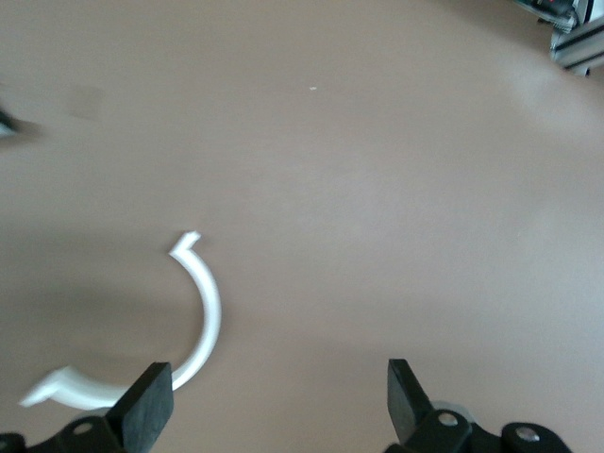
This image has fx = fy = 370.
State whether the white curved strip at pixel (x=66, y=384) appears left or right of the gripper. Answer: The white curved strip at pixel (x=66, y=384) lies to the gripper's left.
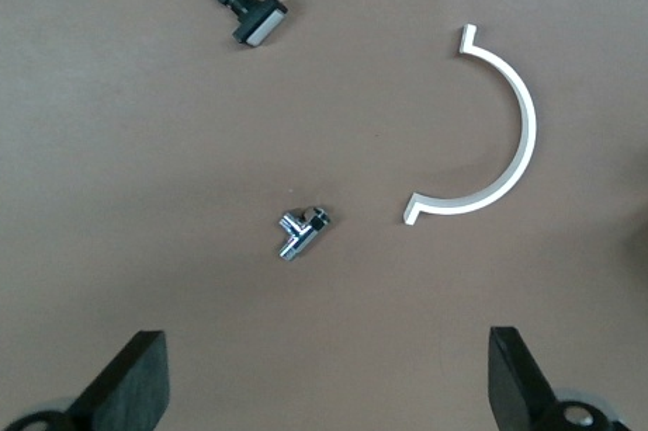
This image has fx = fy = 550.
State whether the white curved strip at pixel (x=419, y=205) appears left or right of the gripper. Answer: The white curved strip at pixel (x=419, y=205) lies to the gripper's right.
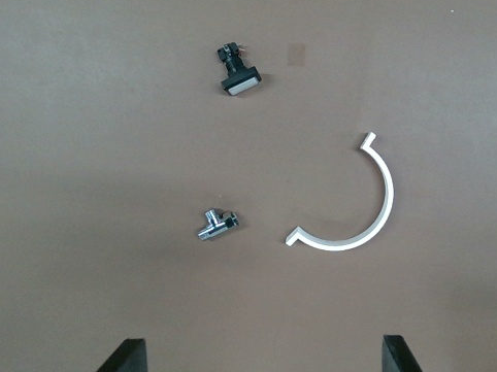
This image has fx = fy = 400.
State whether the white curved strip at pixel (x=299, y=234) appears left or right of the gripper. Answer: The white curved strip at pixel (x=299, y=234) lies to the gripper's right.
